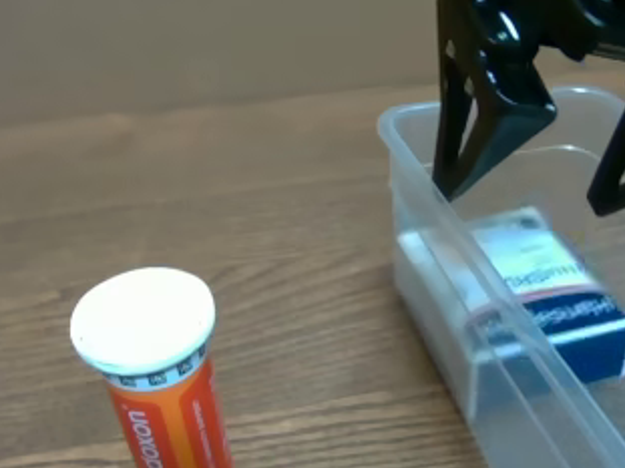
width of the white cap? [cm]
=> around 3.3 centimetres
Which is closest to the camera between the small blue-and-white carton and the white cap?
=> the white cap
